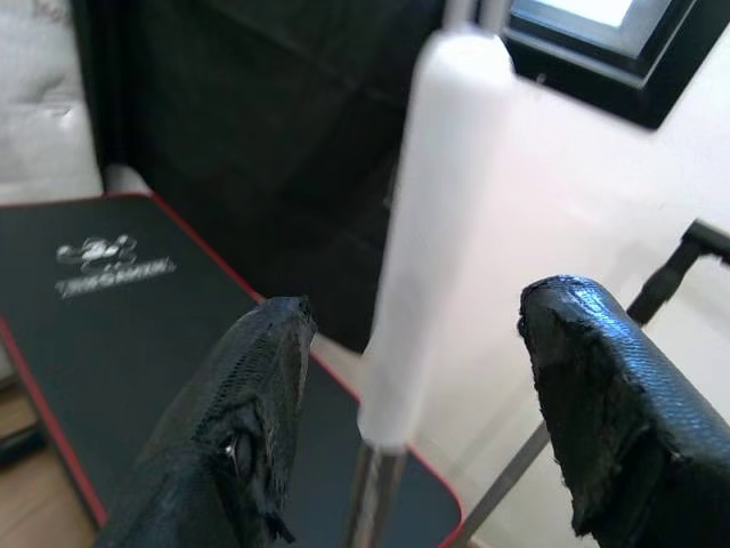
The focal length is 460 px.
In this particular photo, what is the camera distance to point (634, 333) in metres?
0.070

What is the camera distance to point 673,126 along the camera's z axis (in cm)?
49.1

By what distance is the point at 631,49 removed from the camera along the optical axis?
0.488 metres

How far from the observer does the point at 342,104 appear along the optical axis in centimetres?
60.9

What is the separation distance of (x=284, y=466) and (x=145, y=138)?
2.993ft

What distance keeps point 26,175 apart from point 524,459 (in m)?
0.903

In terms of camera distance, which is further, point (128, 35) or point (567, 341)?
point (128, 35)

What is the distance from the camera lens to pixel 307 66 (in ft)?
2.017

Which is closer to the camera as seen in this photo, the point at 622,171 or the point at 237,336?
the point at 237,336

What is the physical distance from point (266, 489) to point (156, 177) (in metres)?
0.906

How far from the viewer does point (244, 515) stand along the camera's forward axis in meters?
0.063

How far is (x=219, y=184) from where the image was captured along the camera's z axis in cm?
78.5

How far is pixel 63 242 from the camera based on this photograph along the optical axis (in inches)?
23.52

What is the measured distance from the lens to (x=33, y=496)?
0.800 metres

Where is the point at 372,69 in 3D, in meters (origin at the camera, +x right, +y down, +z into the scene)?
(0.006, -0.251, 0.574)

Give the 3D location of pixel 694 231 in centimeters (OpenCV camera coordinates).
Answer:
(31.9, -3.6, 44.5)

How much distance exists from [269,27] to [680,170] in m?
0.546

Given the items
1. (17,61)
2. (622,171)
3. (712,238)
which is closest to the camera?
(712,238)

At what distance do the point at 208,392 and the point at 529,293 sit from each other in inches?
2.53

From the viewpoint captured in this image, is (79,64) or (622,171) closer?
(622,171)

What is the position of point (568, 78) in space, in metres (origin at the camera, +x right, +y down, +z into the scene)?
(0.228, -0.216, 0.517)

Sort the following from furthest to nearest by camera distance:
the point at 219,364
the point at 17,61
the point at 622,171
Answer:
the point at 17,61 → the point at 622,171 → the point at 219,364

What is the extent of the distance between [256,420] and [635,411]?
0.171 ft
